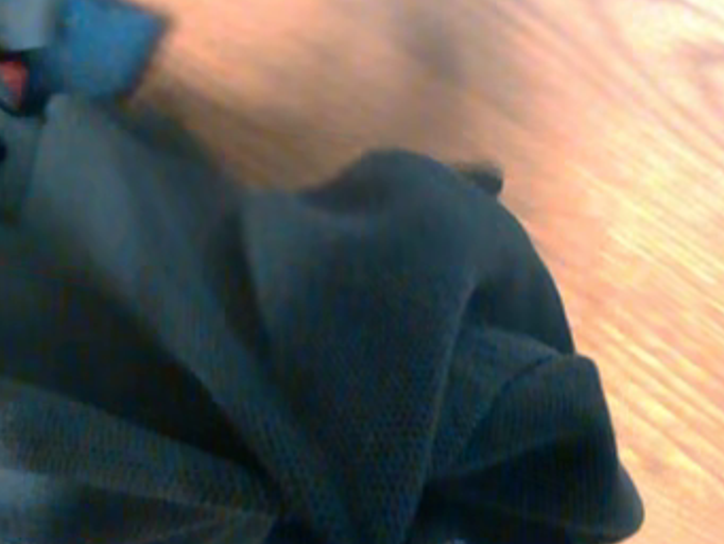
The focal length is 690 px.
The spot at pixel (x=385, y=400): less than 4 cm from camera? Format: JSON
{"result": false}
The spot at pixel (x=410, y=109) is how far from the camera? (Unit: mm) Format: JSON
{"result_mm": 402}
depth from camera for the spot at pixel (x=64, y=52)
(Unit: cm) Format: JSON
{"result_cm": 33.8}
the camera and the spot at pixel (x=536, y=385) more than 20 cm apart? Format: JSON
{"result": false}
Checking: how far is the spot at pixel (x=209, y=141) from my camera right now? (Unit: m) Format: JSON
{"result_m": 0.377}
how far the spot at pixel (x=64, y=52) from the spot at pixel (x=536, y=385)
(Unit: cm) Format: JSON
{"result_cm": 31.5}
